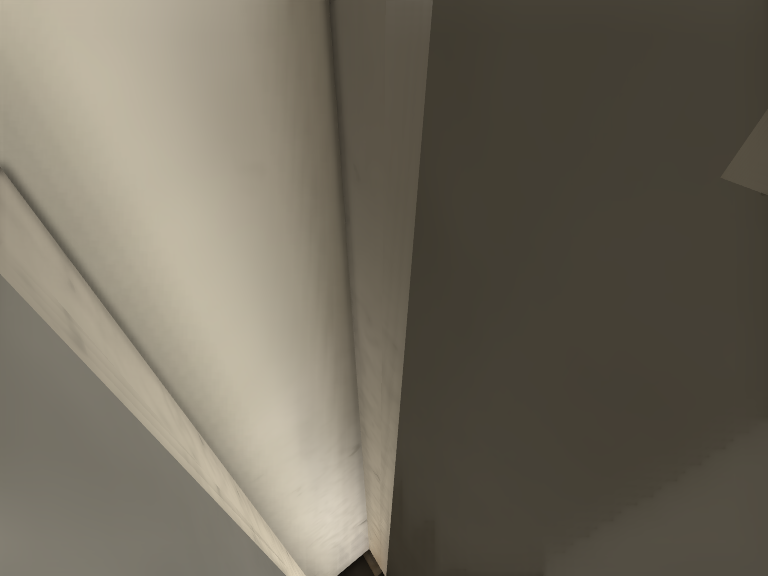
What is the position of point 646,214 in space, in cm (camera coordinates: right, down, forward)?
(7.1, -2.0, 10.3)

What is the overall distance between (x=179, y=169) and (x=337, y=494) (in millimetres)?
558

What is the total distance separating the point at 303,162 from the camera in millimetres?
222

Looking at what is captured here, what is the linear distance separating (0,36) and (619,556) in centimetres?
31.6

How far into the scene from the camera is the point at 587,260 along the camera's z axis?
0.404ft

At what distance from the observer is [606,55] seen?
0.10m

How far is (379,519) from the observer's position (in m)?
0.66

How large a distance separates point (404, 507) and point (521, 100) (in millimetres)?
485

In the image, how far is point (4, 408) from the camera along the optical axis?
0.255 feet

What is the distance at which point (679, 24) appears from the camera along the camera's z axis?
0.08m

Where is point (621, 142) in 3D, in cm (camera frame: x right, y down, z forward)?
(6.3, -3.9, 10.1)

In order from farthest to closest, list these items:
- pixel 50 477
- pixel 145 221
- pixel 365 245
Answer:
1. pixel 365 245
2. pixel 145 221
3. pixel 50 477

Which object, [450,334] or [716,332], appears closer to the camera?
[716,332]

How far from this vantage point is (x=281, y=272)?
0.26m

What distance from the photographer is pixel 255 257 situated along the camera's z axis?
24.1cm

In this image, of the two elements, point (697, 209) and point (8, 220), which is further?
point (8, 220)

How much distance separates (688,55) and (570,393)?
0.388ft

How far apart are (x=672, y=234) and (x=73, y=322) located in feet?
0.66

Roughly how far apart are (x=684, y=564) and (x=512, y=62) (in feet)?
0.62

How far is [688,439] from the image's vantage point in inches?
4.70

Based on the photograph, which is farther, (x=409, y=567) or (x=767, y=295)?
(x=409, y=567)

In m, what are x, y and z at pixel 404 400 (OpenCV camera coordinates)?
(0.017, 0.094, 0.317)

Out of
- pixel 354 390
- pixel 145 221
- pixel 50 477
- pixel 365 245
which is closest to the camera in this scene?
pixel 50 477
